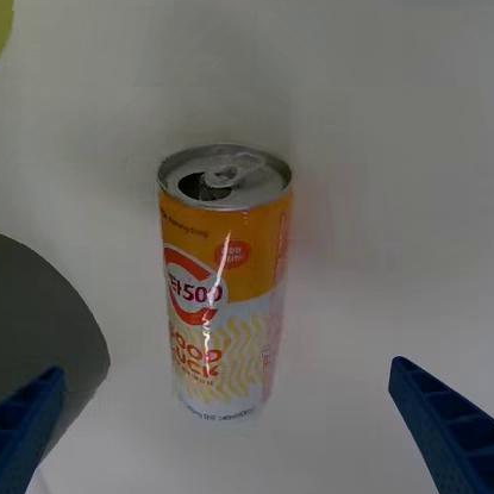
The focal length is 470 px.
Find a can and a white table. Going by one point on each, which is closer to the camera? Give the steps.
Can: at (225, 280), depth ≈ 17.7 cm
White table: at (398, 37), depth ≈ 15.2 cm
Comparison: 15.2 < 17.7
Closer to the camera: white table
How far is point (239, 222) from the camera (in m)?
0.164
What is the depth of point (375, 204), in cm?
18.7
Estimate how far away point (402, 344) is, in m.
0.217
